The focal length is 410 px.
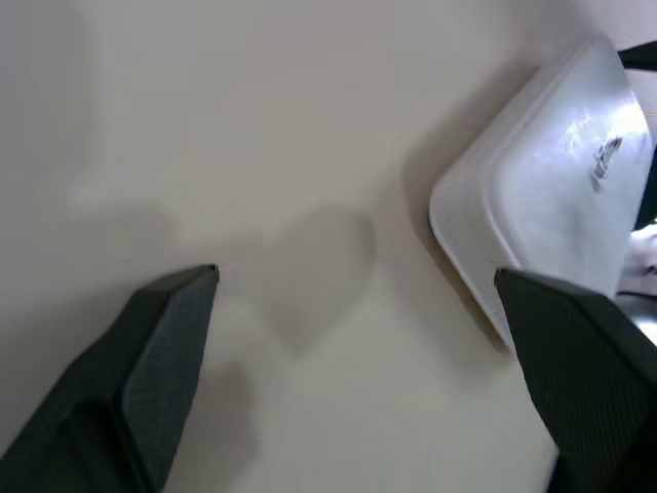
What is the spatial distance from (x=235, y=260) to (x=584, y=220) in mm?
137

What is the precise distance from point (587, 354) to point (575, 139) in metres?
0.13

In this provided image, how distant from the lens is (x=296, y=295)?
4.51 inches

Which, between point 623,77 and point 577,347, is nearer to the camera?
point 577,347

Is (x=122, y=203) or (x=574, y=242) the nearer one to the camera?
(x=122, y=203)

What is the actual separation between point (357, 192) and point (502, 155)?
5.0cm

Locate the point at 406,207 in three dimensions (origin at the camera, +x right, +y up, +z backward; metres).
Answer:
(0.027, 0.014, -0.144)

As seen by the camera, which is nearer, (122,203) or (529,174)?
(122,203)

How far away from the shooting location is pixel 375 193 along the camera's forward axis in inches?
5.38

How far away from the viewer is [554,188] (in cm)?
14.8

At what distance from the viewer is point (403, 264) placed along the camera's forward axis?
0.14 metres

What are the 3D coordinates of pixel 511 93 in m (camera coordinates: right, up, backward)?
(0.087, 0.074, -0.192)

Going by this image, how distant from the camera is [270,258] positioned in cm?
11.2

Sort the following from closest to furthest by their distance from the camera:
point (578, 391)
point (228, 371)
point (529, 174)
point (578, 391) < point (228, 371) < point (529, 174)

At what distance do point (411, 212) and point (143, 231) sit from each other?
89 millimetres

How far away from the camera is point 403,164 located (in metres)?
0.15

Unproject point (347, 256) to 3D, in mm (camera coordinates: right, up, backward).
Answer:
(6, -3, -126)

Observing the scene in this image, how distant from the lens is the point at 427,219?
0.490 feet

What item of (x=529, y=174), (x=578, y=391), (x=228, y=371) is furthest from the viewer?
(x=529, y=174)

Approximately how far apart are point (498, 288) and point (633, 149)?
0.16 m

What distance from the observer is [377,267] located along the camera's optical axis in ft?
0.44

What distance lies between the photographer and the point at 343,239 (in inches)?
4.98

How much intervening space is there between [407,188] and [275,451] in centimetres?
9.4
